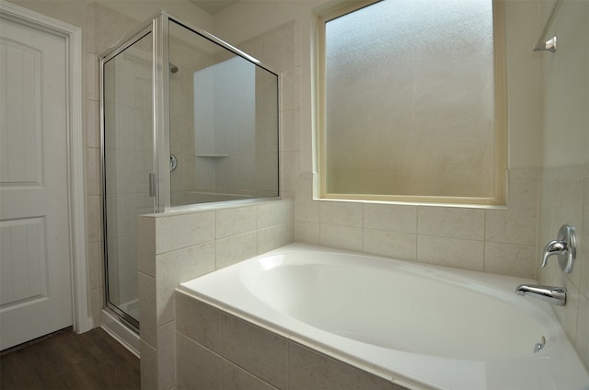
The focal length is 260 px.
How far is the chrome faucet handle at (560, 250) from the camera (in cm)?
74.3
